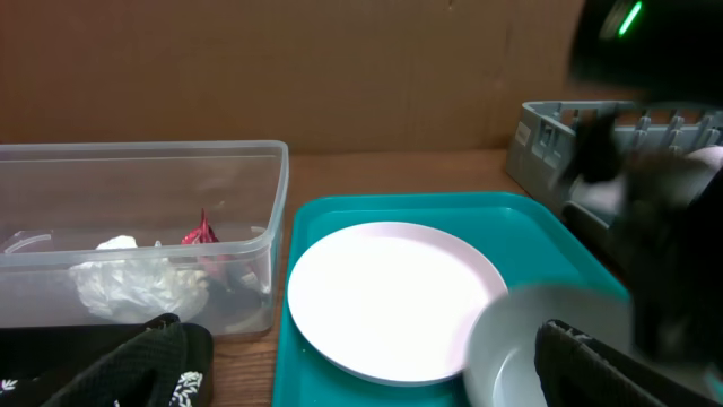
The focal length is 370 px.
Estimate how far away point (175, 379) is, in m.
0.09
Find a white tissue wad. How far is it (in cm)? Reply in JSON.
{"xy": [131, 289], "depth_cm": 24.4}
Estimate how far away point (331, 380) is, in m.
0.26
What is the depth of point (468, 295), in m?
0.32
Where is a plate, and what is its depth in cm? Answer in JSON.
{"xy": [395, 286], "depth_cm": 33.4}
